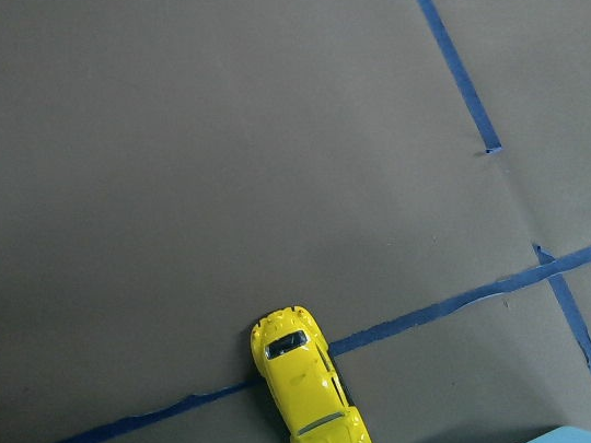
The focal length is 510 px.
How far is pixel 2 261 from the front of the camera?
35.6cm

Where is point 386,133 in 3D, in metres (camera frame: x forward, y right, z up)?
(0.361, 0.065, 0.062)

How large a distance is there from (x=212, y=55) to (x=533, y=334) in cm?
29.7

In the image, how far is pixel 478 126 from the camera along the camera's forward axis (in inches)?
14.18

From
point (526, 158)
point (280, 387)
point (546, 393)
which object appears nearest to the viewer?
point (280, 387)

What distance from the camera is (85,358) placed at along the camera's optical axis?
0.34 m

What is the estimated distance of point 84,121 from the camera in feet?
1.22

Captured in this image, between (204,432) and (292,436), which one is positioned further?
(204,432)

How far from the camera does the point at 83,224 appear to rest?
0.36 meters

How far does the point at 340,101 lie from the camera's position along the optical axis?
367 mm

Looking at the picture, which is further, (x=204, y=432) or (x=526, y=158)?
(x=526, y=158)

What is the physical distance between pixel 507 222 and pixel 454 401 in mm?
125

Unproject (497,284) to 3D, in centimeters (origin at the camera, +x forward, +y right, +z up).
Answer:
(34.2, 13.5, -4.2)

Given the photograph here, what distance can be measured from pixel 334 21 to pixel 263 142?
0.351ft

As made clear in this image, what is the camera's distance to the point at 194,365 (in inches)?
13.38

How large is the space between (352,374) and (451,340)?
69 millimetres

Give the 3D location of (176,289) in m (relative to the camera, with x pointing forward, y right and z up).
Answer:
(0.349, -0.082, -0.047)

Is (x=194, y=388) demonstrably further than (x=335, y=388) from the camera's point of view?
Yes

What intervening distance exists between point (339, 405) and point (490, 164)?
7.59 inches

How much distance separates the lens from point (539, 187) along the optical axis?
35.2cm

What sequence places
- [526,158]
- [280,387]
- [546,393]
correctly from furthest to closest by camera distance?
[526,158] > [546,393] > [280,387]

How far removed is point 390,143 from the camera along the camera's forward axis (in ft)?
1.18

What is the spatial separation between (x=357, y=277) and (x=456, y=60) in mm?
173
